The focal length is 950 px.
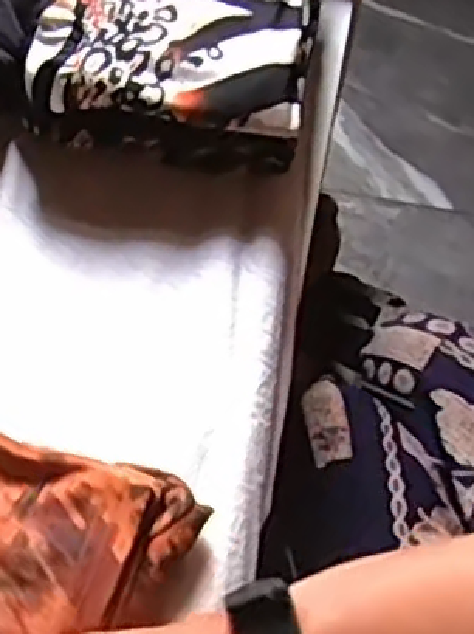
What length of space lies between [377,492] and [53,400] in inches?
7.86

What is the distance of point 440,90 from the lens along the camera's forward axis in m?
1.355

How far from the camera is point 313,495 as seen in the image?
56.7 centimetres

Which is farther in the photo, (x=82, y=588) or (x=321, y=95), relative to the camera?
(x=321, y=95)

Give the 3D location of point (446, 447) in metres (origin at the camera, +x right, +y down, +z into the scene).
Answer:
(0.132, 0.081, 0.636)

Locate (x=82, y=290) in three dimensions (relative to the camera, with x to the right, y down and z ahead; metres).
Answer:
(-0.080, -0.014, 0.487)

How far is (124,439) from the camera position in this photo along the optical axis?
1.502 ft

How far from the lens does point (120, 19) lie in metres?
0.500

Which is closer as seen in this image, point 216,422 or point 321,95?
point 216,422

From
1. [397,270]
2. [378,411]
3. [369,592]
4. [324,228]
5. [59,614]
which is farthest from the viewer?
[397,270]

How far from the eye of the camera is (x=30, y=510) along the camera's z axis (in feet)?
1.331

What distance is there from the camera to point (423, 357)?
671mm

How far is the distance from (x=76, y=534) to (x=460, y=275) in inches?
33.35

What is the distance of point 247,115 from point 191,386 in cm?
14.0

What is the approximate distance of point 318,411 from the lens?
0.591 meters

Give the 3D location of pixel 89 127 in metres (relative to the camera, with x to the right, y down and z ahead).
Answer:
(-0.080, -0.103, 0.503)

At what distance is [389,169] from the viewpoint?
1250 millimetres

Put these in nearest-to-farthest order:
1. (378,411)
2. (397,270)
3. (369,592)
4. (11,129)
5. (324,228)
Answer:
1. (369,592)
2. (11,129)
3. (378,411)
4. (324,228)
5. (397,270)

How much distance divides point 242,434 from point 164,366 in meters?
0.050

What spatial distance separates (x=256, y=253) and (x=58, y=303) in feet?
0.351

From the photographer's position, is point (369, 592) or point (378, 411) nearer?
point (369, 592)

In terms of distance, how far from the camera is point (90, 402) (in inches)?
18.24

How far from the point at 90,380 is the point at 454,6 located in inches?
45.73
